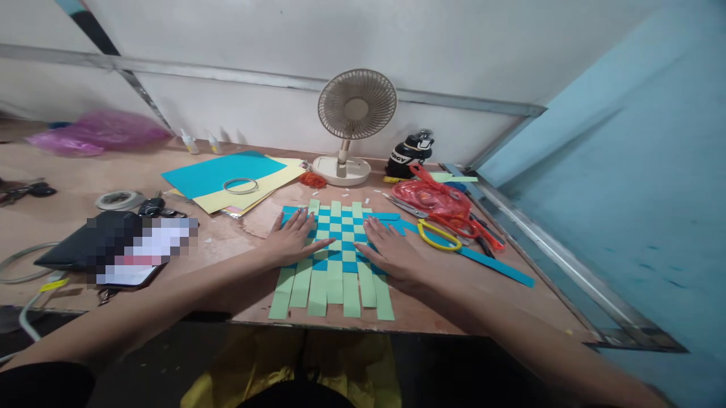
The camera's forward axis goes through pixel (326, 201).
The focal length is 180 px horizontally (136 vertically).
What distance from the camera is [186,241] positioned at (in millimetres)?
363

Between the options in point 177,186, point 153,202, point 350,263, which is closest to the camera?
point 350,263

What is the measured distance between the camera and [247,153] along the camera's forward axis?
0.66 metres

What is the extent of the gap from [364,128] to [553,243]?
0.62 m

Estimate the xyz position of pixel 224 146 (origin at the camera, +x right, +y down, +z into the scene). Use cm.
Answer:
(-40.2, -28.8, 69.8)

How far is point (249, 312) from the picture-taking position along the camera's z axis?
0.878 feet

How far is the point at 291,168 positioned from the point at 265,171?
0.08 m

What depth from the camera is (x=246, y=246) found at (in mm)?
353

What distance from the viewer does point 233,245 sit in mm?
355

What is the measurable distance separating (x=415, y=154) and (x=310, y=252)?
1.500 feet

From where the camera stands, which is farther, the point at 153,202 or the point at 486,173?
the point at 486,173

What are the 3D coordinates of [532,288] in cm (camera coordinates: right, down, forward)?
(39.6, 21.9, 34.1)

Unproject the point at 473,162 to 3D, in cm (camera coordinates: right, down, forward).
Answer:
(57.3, -20.4, 69.4)

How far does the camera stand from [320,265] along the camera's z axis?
334 millimetres

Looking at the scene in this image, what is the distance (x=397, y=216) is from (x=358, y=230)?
12.5 cm

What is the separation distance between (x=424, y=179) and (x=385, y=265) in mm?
348

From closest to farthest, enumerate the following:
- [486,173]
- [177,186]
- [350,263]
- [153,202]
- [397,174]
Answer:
1. [350,263]
2. [153,202]
3. [177,186]
4. [397,174]
5. [486,173]

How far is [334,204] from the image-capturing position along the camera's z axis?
0.47 meters

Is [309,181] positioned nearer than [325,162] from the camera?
Yes

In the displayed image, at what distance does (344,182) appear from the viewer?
53.0 centimetres

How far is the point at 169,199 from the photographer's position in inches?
17.28

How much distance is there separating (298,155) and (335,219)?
398mm

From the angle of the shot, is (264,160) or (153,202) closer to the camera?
(153,202)
